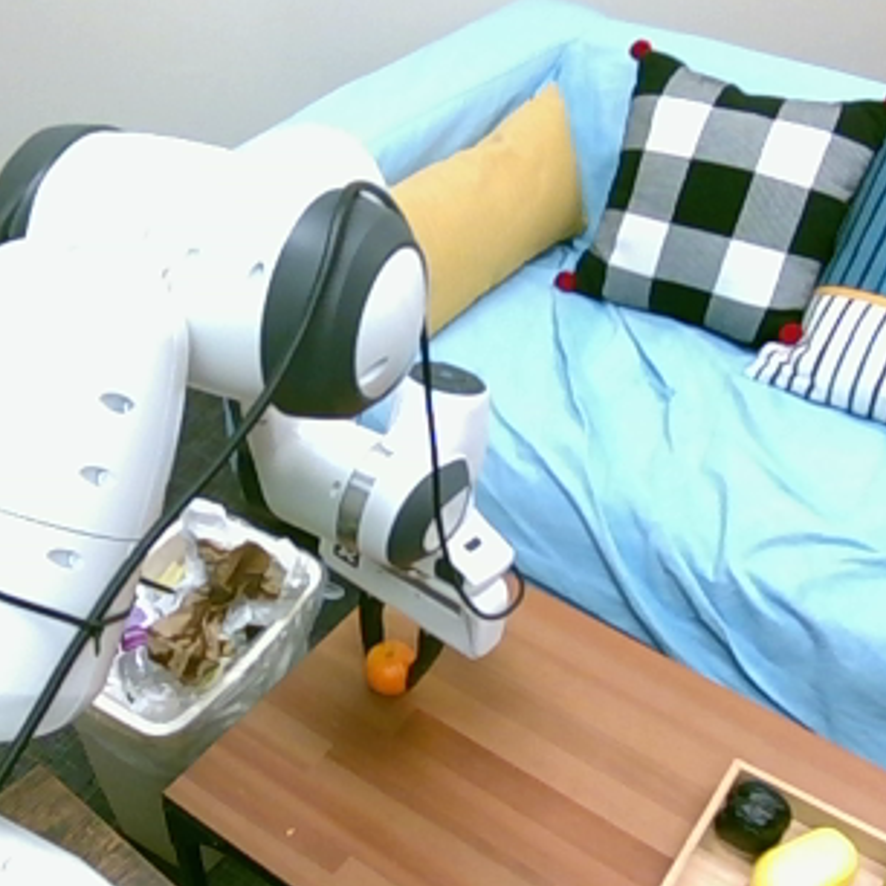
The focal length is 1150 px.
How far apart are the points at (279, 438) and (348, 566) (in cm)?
26.5
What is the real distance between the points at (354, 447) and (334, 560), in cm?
23.5
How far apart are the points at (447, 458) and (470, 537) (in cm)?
12.3
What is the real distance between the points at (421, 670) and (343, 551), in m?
0.140
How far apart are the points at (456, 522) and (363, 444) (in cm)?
10.0
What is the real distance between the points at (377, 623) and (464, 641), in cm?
11.6
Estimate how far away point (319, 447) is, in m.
0.914
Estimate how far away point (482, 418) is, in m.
0.950
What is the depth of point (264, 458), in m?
0.901
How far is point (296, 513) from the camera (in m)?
0.930
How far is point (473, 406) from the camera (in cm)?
93.2
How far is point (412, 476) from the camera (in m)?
0.892
